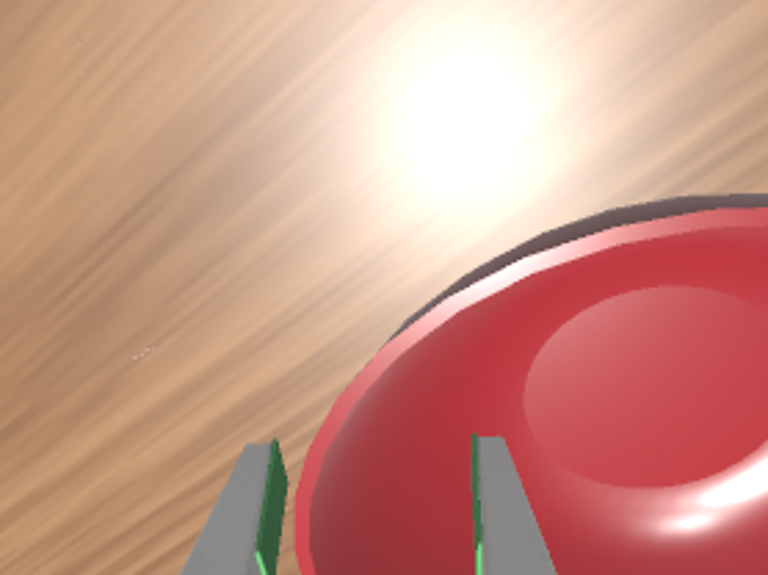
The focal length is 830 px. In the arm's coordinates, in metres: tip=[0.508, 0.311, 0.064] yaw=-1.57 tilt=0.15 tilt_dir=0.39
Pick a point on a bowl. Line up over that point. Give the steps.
Bowl: at (730, 463)
Spot straight below the gripper: (391, 360)
Offset right in the image ≈ 0.081 m
Offset up in the image ≈ -0.065 m
Image right, in the arm's axes = (cos(yaw), sin(yaw)) = (cos(-1.57), sin(-1.57)) = (0.001, -1.000)
Image up, in the arm's axes = (-sin(yaw), cos(yaw)) = (1.000, 0.001)
Move = offset right * image right + offset up * image up = 0.081 * (0.001, -1.000) + (-0.065) * (1.000, 0.001) = (-0.065, -0.081) m
Target = tip + move = (0.508, 0.311) + (-0.065, -0.081) = (0.443, 0.230) m
Distance to move = sqrt((-0.065)^2 + (-0.081)^2) = 0.104 m
Lined up before moving (within 0.02 m)? 0.104 >= 0.02, so no
